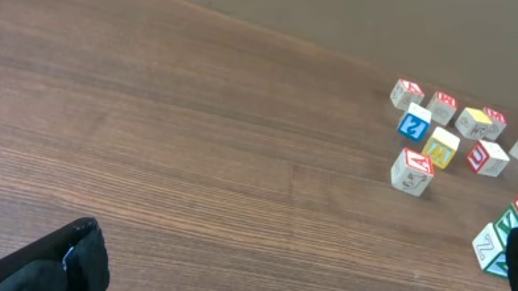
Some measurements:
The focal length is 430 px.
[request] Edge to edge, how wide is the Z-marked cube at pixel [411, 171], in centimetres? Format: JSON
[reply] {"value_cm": 3.7}
